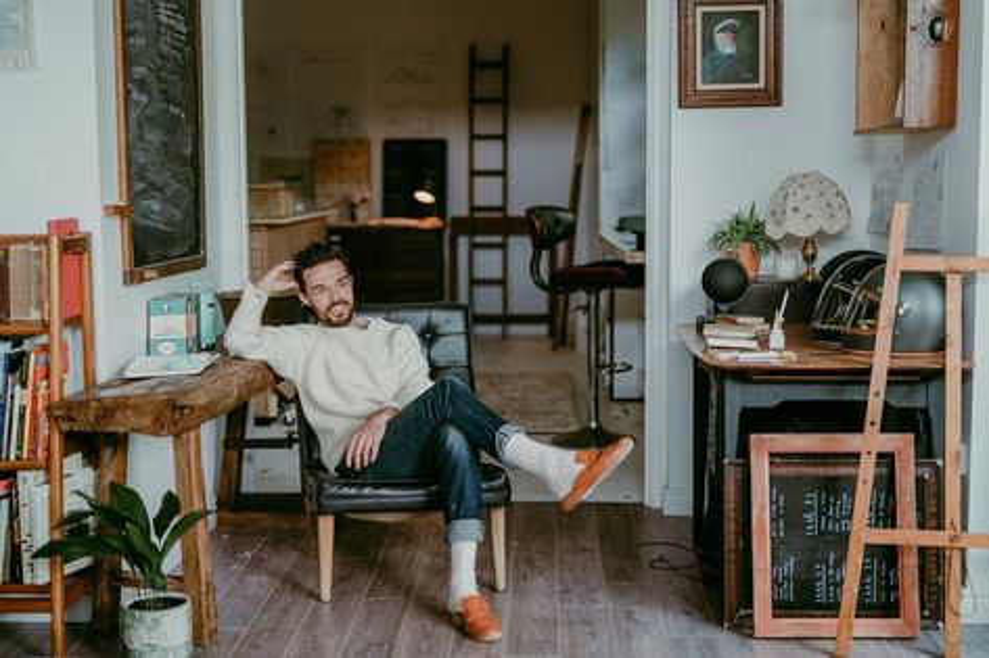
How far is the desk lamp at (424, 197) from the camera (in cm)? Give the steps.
Edge pixels: (422, 183), (435, 216)
Physical span ≈ 26.7 cm
Span in pixels = √((435 - 422)² + (216 - 183)²) = 35 px
Focal length ≈ 1350 px
Depth = focal length × physical span / span in pixels = 1350 × 26.7 / 35 = 1029.9 cm
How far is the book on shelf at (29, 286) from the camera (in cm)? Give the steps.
Edge pixels: (26, 242), (28, 321)
Physical span ≈ 21.0 cm
Span in pixels = √((28 - 26)² + (321 - 242)²) = 79 px
Depth = focal length × physical span / span in pixels = 1350 × 21.0 / 79 = 358.9 cm
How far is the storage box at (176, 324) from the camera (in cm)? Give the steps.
Edge pixels: (172, 293), (172, 355)
Physical span ≈ 19.1 cm
Span in pixels = 355 - 293 = 62 px
Depth = focal length × physical span / span in pixels = 1350 × 19.1 / 62 = 415.9 cm
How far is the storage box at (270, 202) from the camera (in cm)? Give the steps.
Edge pixels: (248, 201), (297, 201)
Physical span ≈ 27.6 cm
Span in pixels = 297 - 248 = 49 px
Depth = focal length × physical span / span in pixels = 1350 × 27.6 / 49 = 760.4 cm
